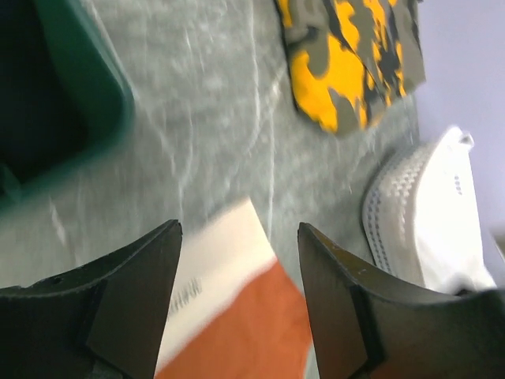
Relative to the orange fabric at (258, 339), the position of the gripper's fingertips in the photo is higher.
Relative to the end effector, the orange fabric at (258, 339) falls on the right.
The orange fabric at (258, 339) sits 32.3cm from the camera.
